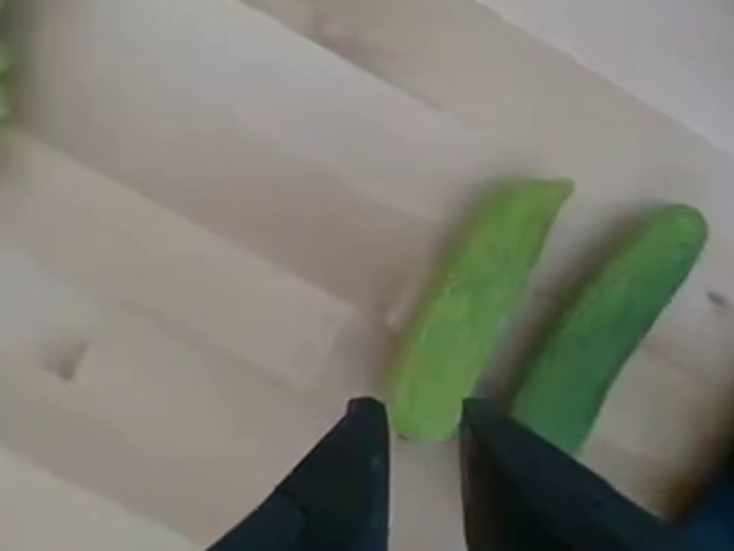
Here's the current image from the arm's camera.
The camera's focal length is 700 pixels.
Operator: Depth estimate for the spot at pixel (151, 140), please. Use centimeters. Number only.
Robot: 31
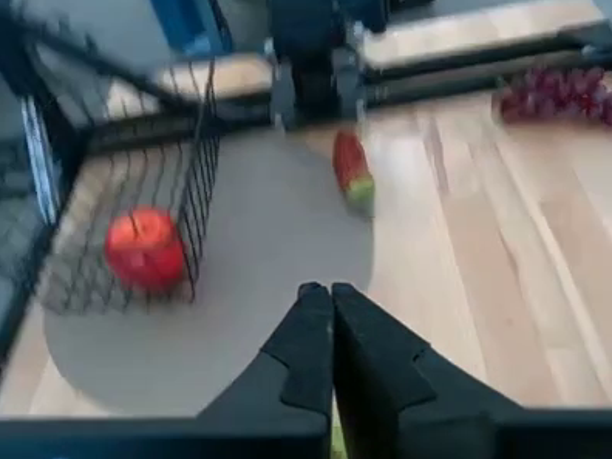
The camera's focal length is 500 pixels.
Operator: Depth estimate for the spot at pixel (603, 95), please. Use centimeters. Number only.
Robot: 55
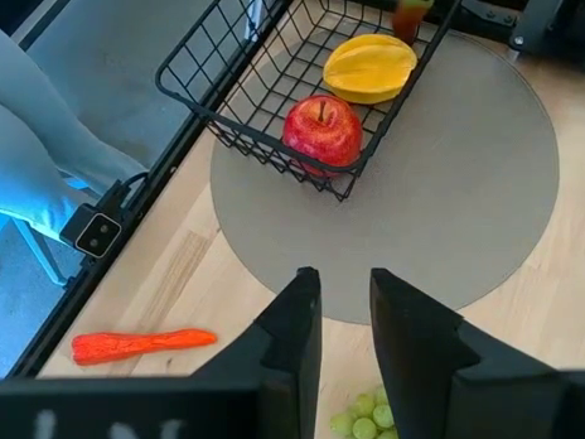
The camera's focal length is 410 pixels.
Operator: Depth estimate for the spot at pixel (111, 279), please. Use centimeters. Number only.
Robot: 46
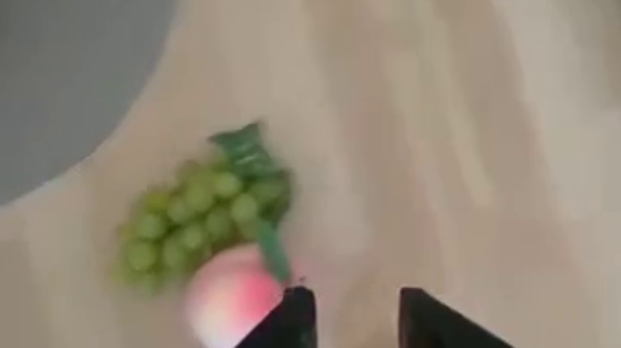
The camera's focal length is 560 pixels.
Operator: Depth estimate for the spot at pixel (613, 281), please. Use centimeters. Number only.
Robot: 41
